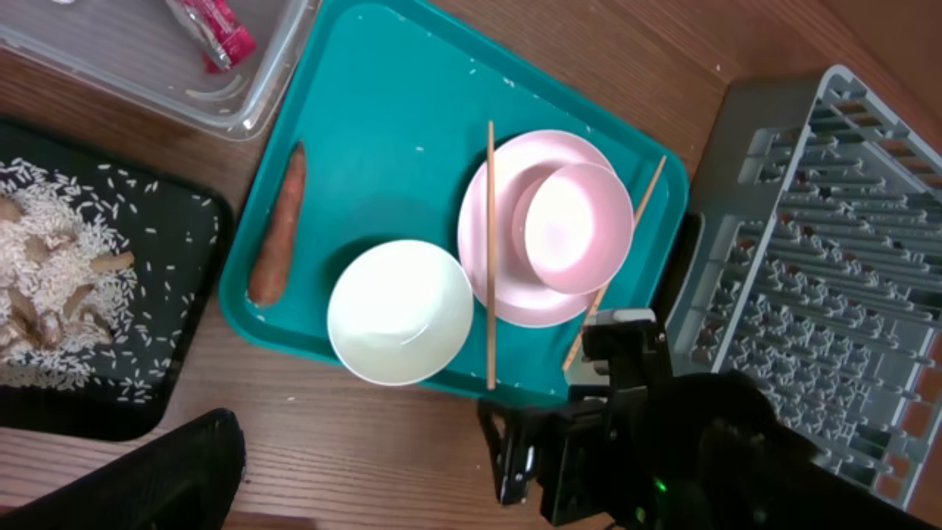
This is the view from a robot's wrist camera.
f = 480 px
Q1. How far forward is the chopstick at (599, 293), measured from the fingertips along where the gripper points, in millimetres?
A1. 351 millimetres

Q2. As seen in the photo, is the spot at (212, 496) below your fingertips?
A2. Yes

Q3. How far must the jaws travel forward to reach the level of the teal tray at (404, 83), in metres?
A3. 0.351 metres

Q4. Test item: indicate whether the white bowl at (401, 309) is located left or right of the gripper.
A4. Left

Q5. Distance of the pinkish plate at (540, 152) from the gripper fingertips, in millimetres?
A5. 380 millimetres

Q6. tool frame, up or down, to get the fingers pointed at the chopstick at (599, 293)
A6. Down

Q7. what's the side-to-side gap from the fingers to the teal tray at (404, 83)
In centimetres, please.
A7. 5.7 centimetres to the left

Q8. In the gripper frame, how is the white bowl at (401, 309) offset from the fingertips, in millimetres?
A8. 61 millimetres to the left, 140 millimetres down and 279 millimetres forward

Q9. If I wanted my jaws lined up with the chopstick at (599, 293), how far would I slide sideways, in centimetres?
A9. 12.7 centimetres to the right

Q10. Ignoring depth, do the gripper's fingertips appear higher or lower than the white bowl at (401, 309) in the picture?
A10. Lower

